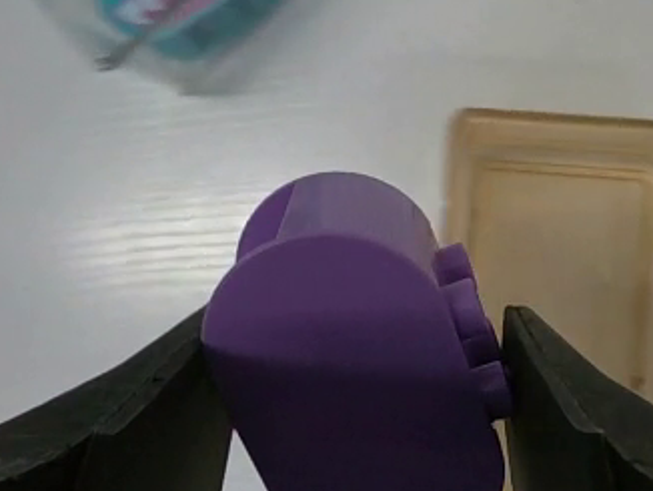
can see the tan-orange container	Yes
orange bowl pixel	Not in view
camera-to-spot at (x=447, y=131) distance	286 mm
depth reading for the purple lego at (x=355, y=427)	125 mm
